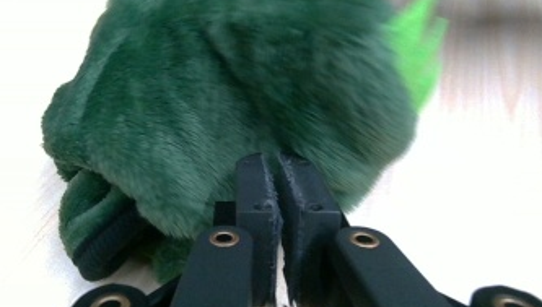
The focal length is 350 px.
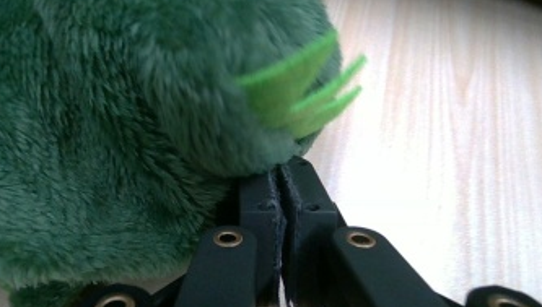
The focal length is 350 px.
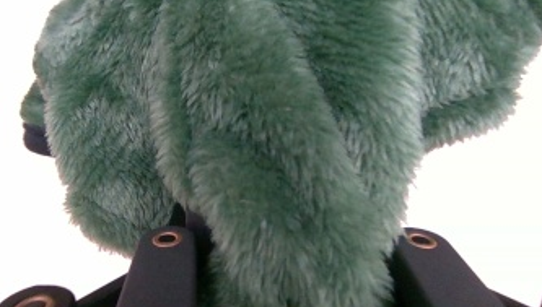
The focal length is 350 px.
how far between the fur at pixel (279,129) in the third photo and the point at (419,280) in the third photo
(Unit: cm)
3.8 centimeters
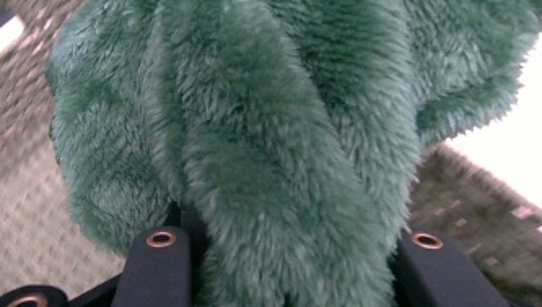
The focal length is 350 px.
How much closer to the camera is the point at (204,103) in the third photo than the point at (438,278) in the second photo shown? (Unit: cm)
5.4 centimeters
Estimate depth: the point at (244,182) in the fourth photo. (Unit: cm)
7.5 centimeters
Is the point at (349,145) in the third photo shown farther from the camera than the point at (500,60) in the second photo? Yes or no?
no
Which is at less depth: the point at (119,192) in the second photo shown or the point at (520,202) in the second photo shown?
the point at (119,192) in the second photo shown
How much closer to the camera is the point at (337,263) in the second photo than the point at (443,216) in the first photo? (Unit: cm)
9.7 centimeters
